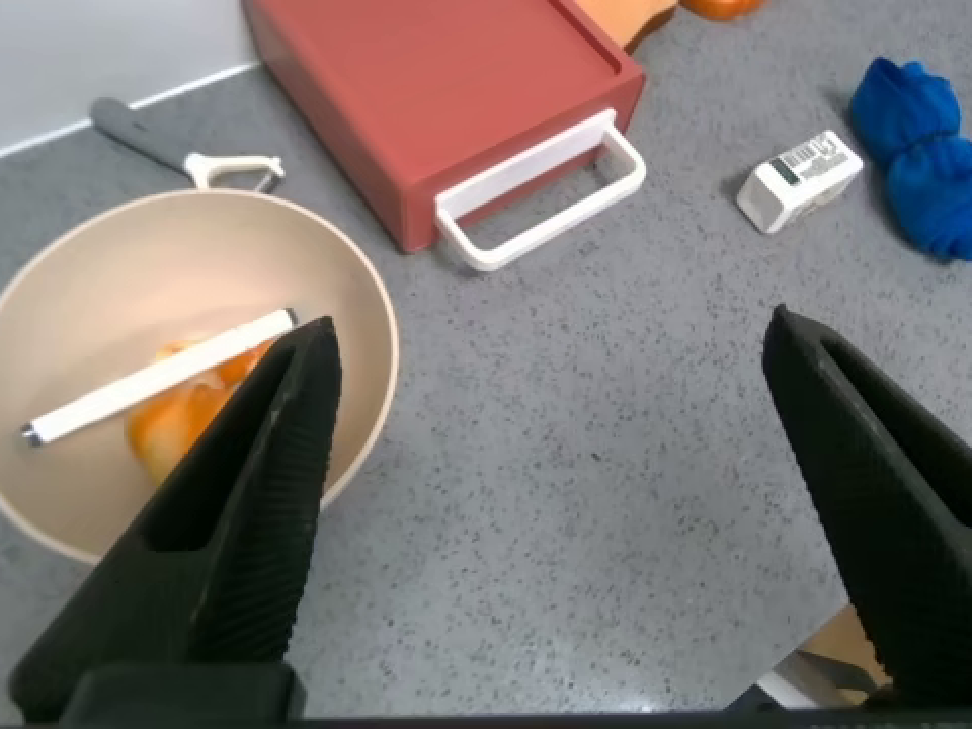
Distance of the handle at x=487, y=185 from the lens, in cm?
43 cm
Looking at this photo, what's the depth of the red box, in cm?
43 cm
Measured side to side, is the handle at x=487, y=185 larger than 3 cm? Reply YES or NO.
YES
